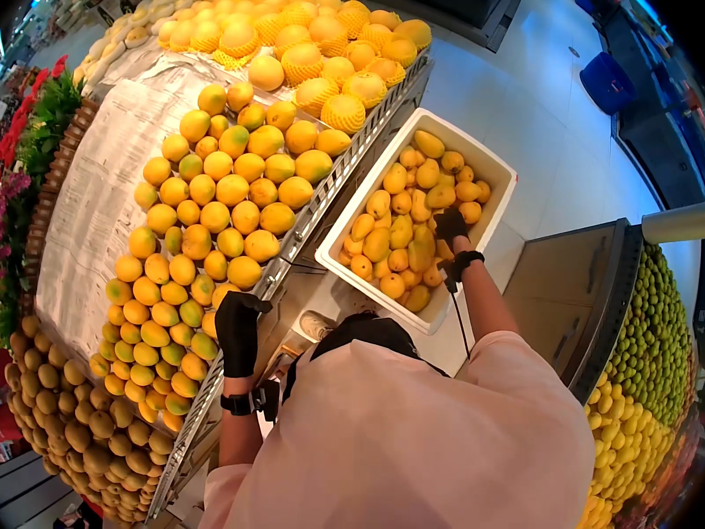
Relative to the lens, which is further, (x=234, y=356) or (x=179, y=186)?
(x=179, y=186)

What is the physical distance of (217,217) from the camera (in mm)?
505

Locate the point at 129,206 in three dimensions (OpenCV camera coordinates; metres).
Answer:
(-0.588, -0.165, 0.536)

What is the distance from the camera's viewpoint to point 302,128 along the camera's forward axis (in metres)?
0.53

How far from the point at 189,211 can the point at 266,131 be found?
0.784 ft

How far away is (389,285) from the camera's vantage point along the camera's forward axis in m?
0.76

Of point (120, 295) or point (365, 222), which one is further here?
point (365, 222)

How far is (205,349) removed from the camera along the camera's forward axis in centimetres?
52.9

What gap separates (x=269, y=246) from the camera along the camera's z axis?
536mm

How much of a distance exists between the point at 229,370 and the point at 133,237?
40.6cm

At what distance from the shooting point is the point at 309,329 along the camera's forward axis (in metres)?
1.46

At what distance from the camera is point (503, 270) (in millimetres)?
1650

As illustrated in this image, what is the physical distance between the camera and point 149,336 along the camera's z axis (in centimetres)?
51.5

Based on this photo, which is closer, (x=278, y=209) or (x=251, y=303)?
(x=251, y=303)

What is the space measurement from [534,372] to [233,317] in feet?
1.38

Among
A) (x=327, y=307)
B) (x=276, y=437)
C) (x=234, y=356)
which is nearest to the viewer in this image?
(x=276, y=437)

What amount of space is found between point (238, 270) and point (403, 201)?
1.713 ft

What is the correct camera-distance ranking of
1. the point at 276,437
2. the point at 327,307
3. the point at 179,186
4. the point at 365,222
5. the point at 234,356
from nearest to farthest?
the point at 276,437 < the point at 234,356 < the point at 179,186 < the point at 365,222 < the point at 327,307

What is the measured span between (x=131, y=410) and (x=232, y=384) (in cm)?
56.5

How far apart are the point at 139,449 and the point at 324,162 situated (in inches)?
40.04

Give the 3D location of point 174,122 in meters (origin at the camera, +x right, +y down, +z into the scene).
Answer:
(-0.450, -0.375, 0.524)

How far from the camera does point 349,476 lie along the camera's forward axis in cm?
18.7

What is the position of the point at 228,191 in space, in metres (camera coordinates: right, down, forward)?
(-0.254, -0.155, 0.510)
